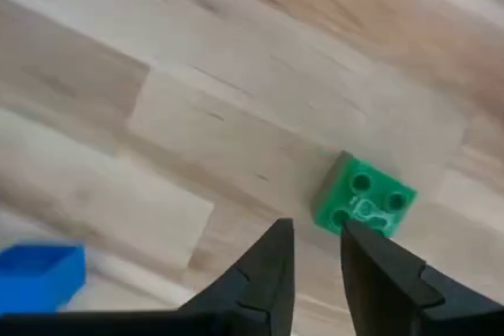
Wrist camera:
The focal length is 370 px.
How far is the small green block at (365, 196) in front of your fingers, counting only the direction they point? 46 mm
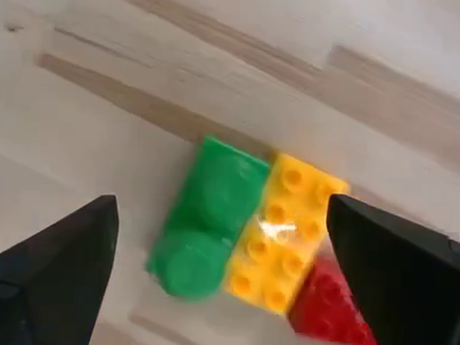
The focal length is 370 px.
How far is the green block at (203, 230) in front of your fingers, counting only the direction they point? 25 mm
